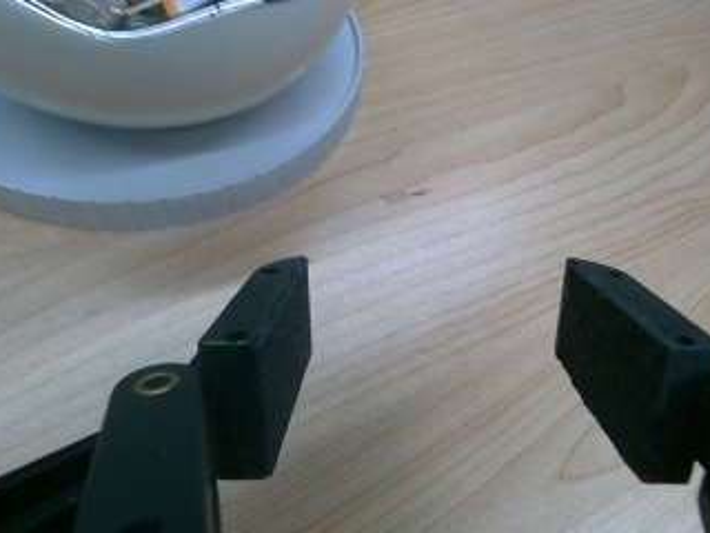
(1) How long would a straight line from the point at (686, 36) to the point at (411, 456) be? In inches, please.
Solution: 11 in
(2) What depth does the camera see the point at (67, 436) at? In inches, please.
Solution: 5 in
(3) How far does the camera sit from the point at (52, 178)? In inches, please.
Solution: 6 in
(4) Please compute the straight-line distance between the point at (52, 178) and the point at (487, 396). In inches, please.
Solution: 6 in
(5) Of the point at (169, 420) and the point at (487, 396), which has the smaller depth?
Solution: the point at (169, 420)
